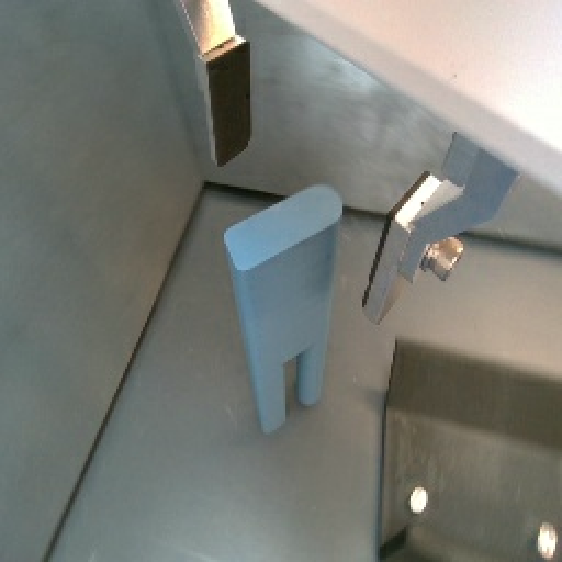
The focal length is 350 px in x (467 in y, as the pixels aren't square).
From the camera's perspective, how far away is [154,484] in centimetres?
24.6

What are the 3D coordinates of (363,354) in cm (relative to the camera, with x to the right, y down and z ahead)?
(7.3, 4.4, 28.4)

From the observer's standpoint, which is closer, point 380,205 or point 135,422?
point 135,422

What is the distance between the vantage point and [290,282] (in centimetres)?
15.6

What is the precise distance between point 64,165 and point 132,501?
20.2 centimetres

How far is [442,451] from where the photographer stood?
240mm

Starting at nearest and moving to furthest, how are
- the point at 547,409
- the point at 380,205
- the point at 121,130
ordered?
1. the point at 547,409
2. the point at 121,130
3. the point at 380,205

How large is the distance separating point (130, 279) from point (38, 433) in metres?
0.109

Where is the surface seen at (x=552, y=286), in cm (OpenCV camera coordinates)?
(24.8, 0.2, 30.3)

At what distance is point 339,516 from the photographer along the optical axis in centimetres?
23.1

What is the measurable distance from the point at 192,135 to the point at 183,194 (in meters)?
0.056

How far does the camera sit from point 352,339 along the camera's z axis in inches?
11.45

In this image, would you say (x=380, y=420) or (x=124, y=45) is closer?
(x=380, y=420)

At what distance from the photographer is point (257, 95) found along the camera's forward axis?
35.4 cm

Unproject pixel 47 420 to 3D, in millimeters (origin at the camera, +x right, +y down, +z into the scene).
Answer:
(-157, 71, 236)

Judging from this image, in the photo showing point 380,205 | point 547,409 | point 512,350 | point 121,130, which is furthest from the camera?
point 380,205

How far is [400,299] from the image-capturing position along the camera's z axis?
0.306m

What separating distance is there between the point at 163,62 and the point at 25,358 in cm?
25.9

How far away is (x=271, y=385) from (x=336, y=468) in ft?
0.257

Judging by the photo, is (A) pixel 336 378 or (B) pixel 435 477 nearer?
(B) pixel 435 477

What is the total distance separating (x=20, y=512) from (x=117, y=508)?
0.186ft

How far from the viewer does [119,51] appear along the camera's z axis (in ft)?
1.077

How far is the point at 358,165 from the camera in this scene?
1.122ft
